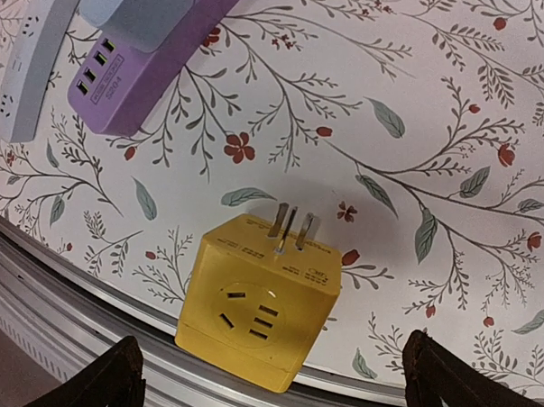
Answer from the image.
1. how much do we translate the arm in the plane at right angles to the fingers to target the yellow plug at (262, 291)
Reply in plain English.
You point straight at the yellow plug at (262, 291) after moving 0.1 inches to the left and 0.2 inches up.
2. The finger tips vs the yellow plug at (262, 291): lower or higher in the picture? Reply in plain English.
In the picture, the finger tips appear lower than the yellow plug at (262, 291).
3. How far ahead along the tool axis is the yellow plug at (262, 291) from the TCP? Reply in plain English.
The gripper's remaining advance to be level with the yellow plug at (262, 291) is 1.0 inches.
